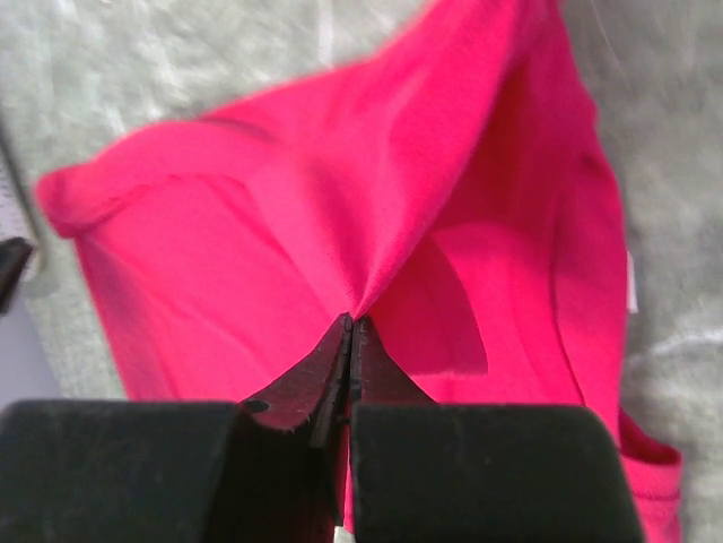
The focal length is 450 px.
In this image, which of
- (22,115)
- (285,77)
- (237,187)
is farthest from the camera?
(22,115)

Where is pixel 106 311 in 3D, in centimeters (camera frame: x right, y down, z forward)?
(-32.1, 5.1, 53.7)

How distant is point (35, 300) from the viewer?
690 mm

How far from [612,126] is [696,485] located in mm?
174

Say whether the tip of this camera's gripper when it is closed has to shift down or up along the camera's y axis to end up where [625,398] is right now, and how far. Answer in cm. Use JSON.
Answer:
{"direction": "down", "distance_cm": 4.5}

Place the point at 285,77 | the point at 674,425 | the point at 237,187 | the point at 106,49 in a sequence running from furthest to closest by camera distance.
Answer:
the point at 106,49 → the point at 237,187 → the point at 285,77 → the point at 674,425

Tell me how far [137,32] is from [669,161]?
38.4 centimetres

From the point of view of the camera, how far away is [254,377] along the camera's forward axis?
395mm

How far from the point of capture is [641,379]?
21.0cm

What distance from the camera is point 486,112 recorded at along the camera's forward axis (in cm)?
18.4

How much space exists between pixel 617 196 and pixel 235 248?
0.893 feet

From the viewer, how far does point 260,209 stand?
30.8 cm

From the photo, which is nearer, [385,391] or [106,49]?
[385,391]

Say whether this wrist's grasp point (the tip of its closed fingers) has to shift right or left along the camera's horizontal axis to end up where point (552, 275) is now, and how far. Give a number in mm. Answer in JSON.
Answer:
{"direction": "right", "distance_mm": 92}

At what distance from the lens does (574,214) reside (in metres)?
0.198

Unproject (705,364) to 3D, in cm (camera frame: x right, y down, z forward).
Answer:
(14.7, 4.2, 19.3)

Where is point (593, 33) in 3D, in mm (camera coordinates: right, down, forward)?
(93, -98, 182)

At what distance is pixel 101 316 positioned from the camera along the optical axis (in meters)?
0.546

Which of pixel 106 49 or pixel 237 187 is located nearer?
pixel 237 187

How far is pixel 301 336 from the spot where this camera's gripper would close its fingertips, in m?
0.202

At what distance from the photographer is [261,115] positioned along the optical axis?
11.44 inches

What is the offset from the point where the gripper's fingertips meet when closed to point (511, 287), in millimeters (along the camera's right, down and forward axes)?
(76, -9, 73)

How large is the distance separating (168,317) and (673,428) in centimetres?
42.7

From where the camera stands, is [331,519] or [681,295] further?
[681,295]

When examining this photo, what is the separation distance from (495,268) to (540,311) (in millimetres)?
30

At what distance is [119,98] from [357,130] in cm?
27.8

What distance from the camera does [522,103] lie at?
7.48 inches
